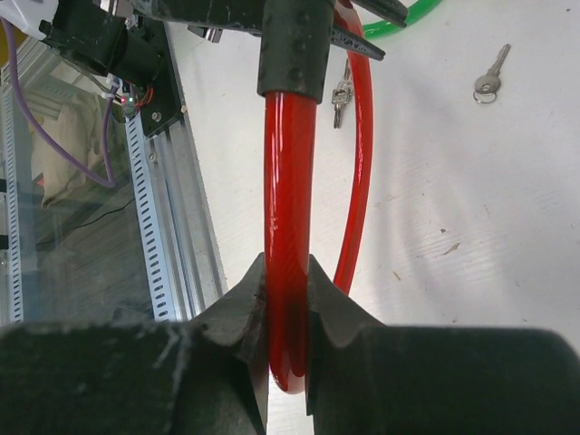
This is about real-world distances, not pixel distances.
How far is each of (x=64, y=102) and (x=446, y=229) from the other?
1007mm

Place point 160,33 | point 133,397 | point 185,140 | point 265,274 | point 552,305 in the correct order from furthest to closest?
point 160,33, point 185,140, point 552,305, point 265,274, point 133,397

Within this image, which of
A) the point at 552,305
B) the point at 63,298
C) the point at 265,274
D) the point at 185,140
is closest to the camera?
the point at 265,274

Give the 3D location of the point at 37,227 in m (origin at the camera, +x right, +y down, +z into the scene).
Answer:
(-0.493, 0.014, 0.677)

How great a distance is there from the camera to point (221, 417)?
0.055 m

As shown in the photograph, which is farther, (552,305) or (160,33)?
(160,33)

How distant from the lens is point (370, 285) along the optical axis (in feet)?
1.036

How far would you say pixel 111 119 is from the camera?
565 mm

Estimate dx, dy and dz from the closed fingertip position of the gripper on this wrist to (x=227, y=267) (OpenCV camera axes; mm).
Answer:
(-70, 36, 249)

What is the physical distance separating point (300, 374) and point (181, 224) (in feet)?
1.207

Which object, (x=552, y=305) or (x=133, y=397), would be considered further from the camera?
(x=552, y=305)

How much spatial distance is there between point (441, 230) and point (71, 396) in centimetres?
29.8

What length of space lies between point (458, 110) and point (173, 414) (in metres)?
0.325

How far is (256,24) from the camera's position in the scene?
0.470 feet

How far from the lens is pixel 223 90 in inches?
17.19

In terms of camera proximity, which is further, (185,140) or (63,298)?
(63,298)

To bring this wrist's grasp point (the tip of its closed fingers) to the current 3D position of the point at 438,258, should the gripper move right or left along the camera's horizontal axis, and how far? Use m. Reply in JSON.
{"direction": "right", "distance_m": 0.123}

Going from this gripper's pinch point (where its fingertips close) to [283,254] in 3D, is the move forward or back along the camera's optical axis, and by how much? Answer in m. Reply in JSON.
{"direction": "back", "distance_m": 0.050}

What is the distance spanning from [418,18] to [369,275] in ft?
0.785

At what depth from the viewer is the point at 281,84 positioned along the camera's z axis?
0.278 feet

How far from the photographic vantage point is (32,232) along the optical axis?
26.49 inches

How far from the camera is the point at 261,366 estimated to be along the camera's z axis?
0.084m

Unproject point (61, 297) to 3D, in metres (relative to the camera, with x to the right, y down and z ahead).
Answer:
(-0.384, 0.129, 0.582)

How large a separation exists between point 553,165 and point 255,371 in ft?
0.936

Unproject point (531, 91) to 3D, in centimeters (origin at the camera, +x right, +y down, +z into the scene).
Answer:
(18.7, -10.0, 27.1)

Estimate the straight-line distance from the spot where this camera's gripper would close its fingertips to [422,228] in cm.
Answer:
18.8

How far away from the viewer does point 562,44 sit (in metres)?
0.265
